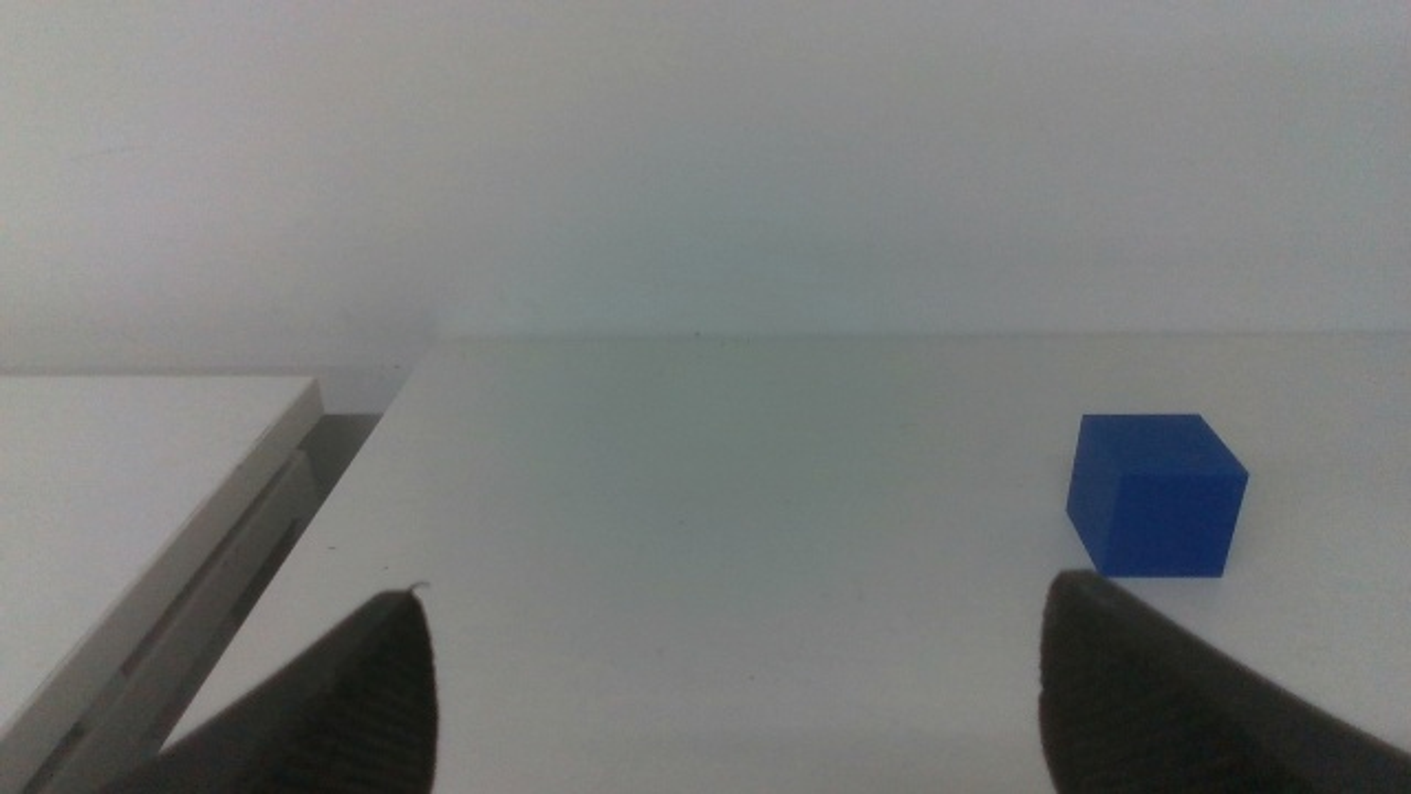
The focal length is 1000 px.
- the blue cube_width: 68 mm
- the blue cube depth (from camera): 391 mm
